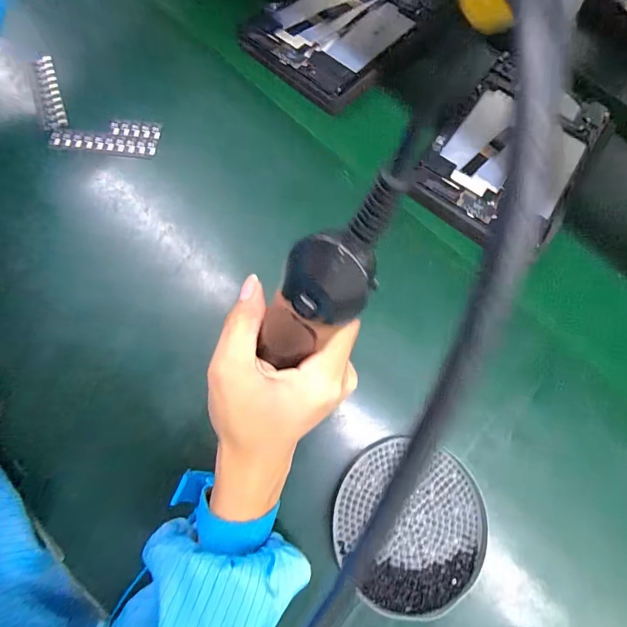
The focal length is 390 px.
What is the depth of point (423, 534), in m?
0.284
